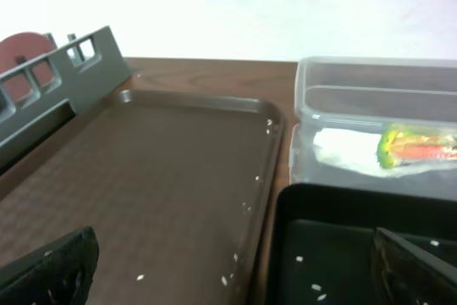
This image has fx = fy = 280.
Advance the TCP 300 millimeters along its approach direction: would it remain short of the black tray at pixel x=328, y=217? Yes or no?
no
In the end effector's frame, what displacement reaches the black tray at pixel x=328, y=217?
right 91 millimeters; down 89 millimeters; forward 134 millimeters
